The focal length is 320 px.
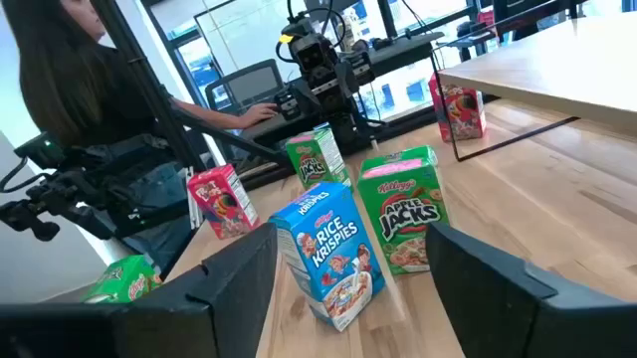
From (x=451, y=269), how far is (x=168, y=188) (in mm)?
978

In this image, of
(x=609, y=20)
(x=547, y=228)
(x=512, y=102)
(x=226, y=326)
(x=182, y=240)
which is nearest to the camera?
(x=226, y=326)

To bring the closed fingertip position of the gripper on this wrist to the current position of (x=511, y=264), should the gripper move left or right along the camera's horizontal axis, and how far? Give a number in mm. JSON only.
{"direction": "right", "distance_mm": 32}

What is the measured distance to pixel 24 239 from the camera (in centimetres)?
242.4

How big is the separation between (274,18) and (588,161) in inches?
122.38

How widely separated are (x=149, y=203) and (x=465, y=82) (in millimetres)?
848

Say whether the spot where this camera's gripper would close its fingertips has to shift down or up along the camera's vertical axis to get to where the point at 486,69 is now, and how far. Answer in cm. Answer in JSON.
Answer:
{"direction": "up", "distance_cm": 15.4}

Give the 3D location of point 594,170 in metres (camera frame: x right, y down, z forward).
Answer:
(0.320, -0.011, 0.377)

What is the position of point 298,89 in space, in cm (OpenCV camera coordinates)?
(-4.5, -15.5, 55.5)

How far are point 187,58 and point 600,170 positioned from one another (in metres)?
3.538

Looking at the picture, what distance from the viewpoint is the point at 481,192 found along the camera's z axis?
426 millimetres

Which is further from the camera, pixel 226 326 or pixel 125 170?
pixel 125 170

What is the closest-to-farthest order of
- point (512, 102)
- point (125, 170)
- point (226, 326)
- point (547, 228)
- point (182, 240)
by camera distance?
point (226, 326) < point (547, 228) < point (512, 102) < point (182, 240) < point (125, 170)

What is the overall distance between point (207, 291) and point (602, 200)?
16.22 inches

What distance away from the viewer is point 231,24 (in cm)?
305.3

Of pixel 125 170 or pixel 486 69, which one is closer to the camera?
pixel 486 69

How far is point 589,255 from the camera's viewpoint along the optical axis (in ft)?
0.917

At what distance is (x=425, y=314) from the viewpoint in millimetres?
290

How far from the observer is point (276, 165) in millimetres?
834

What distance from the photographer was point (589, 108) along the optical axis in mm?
209

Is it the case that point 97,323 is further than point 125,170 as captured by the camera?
No

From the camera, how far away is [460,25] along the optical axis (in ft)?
8.901

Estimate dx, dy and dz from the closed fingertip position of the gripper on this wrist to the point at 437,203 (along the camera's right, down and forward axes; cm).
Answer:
(9.3, 0.3, 18.4)

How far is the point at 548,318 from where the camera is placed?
0.176 feet

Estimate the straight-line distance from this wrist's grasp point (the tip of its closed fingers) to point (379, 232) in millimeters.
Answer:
222

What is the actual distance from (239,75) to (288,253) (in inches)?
67.34

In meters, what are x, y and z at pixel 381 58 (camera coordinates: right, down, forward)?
(0.192, -0.406, 1.070)
